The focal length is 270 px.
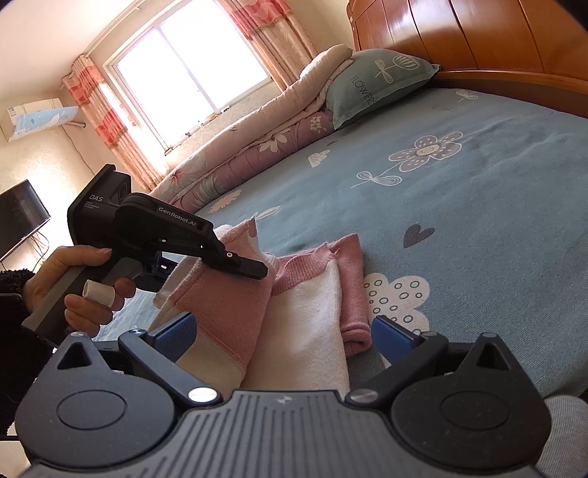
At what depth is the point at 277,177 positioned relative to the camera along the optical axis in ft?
2.751

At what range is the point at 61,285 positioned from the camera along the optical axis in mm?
171

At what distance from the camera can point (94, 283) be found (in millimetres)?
175

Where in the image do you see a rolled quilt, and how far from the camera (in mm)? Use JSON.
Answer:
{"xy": [257, 154], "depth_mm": 1031}

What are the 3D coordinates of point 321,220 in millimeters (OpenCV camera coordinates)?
(62, -55, 459)

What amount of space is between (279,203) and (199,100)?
2421mm

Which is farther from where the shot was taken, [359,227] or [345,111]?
[345,111]

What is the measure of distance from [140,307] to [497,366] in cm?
73.9

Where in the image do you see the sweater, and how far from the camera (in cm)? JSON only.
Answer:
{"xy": [309, 305], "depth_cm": 28.2}

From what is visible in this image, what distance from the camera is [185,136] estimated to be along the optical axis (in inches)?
99.60

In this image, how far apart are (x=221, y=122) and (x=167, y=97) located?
711mm

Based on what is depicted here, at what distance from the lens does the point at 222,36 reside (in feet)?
6.631

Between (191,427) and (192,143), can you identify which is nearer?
(191,427)

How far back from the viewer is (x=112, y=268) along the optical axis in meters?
0.204

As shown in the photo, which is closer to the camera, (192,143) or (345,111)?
(345,111)

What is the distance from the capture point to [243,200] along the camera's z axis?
84.5 centimetres

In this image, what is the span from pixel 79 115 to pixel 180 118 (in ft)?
4.229

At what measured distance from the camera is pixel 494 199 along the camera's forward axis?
0.825ft

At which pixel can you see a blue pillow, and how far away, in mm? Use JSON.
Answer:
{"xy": [375, 85], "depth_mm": 745}

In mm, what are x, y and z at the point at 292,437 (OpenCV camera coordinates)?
(1, 36, 45)

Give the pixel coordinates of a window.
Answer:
(191,77)
